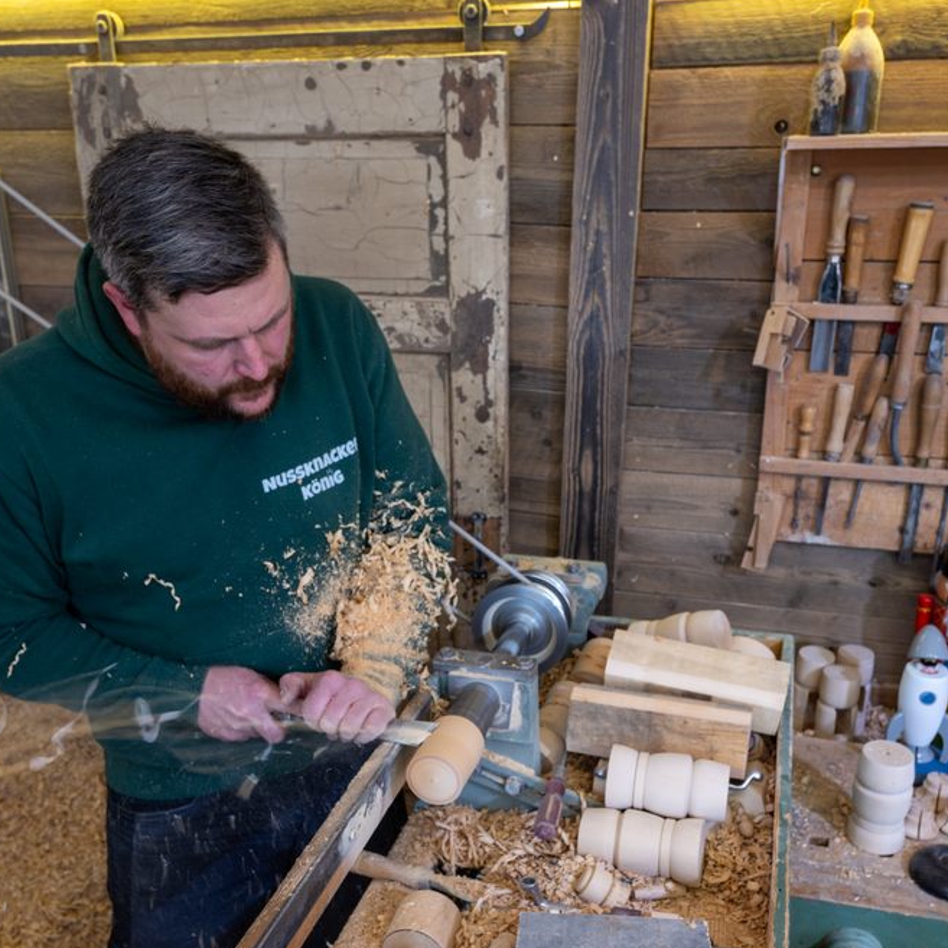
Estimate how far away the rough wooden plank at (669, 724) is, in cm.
181.0
